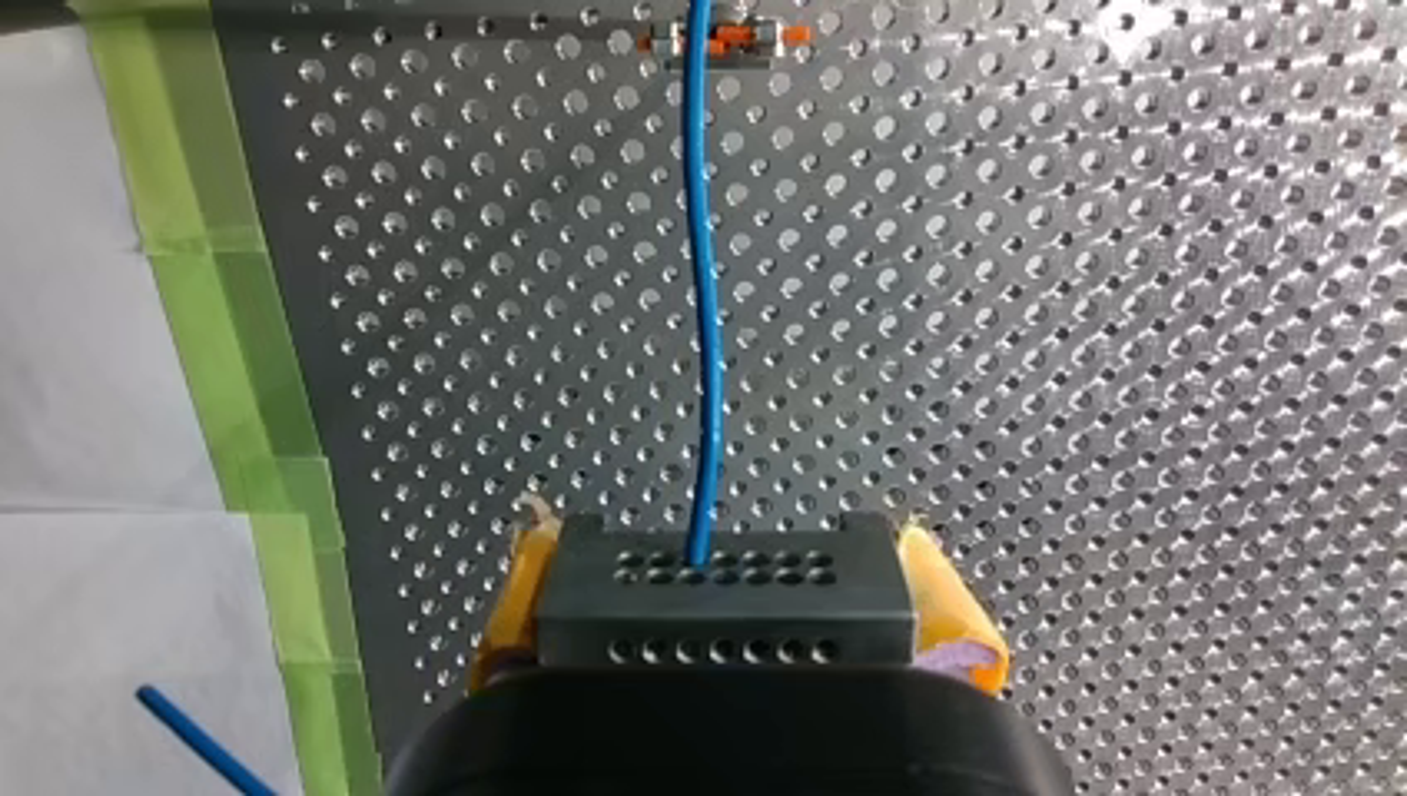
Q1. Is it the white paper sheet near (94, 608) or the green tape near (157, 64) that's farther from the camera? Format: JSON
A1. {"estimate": "white paper sheet"}

